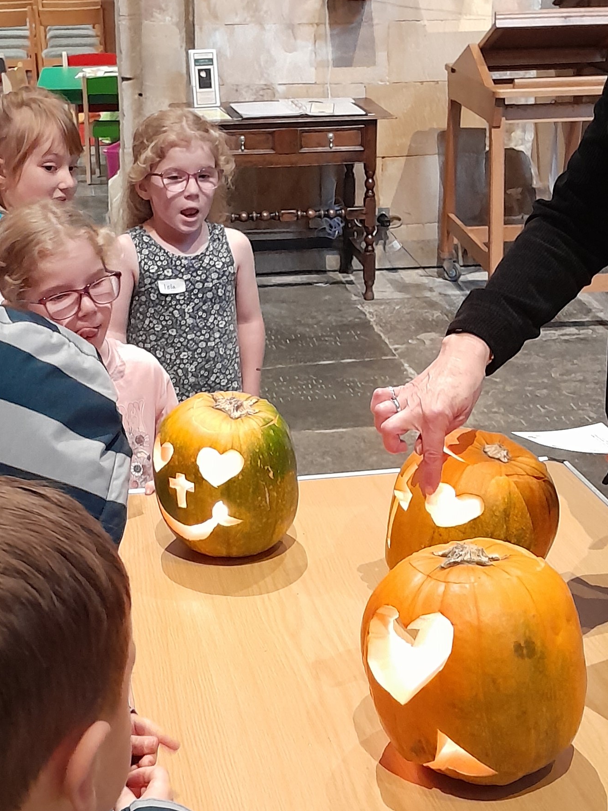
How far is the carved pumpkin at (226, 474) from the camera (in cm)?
191.5
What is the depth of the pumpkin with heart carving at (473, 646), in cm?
141.0
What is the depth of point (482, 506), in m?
1.785
